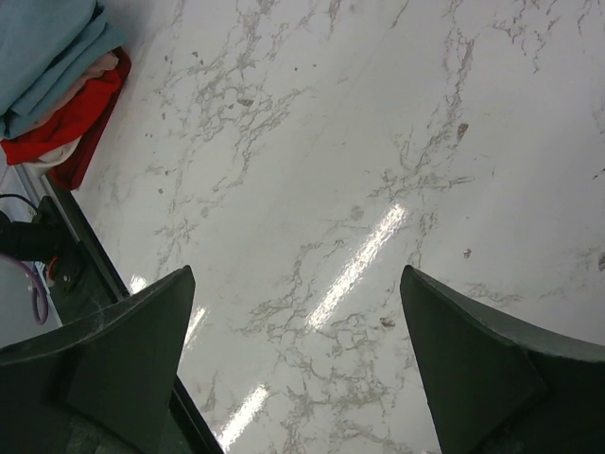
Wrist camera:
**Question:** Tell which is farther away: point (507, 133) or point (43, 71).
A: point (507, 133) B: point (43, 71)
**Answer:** B

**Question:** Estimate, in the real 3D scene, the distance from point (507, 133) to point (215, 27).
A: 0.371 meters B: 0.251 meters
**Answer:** A

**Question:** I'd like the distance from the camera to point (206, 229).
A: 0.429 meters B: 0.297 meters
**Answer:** A

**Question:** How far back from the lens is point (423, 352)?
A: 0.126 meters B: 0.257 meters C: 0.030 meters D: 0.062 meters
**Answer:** A

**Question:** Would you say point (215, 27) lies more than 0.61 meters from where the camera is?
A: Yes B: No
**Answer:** B

